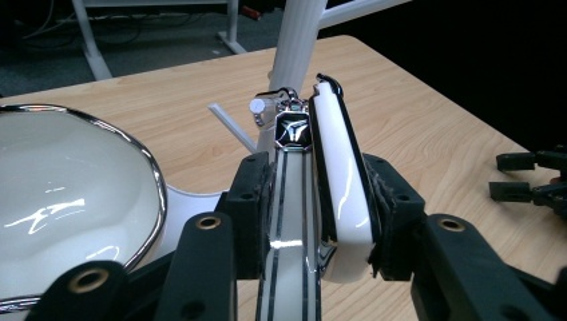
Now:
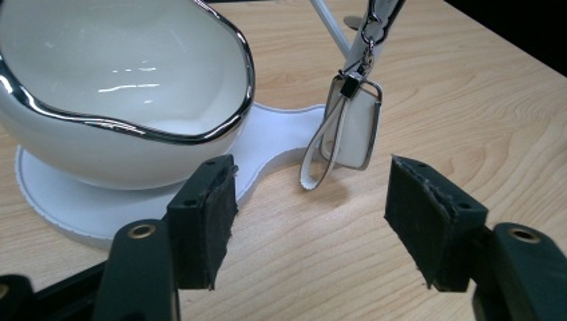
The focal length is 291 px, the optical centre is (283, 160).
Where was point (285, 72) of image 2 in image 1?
[212, 145]
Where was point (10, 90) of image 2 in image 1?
out of view
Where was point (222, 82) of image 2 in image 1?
[140, 186]
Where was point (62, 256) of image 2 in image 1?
out of view
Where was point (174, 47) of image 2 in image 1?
[85, 163]
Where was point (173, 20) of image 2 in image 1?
[80, 141]
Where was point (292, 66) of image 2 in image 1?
[218, 136]
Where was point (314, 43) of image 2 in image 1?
[240, 106]
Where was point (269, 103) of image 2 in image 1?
[195, 185]
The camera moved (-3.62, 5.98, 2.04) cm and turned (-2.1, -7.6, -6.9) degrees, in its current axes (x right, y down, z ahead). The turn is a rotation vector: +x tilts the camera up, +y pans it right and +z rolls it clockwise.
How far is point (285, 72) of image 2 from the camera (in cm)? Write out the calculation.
Match in image 1: (212, 145)
Lens distortion: small
With the camera's turn undone = (212, 145) rotated by (2.1, 7.6, 6.9) degrees = (254, 129)
Parallax in y = 129 - 72 = 57 px
Pixels from centre = 129 - 160 = -31 px
Depth = (focal length · move down - pixels from centre · move ahead) / parallax = (291 · 5.98 - (-31) · 2.04) / 57 = (1740.18 - (-63.24)) / 57 = 1803.42 / 57 = 31.6 cm
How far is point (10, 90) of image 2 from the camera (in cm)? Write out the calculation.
Match in image 1: out of view, so can't triangulate
Estimated depth ≈ 11.6 cm
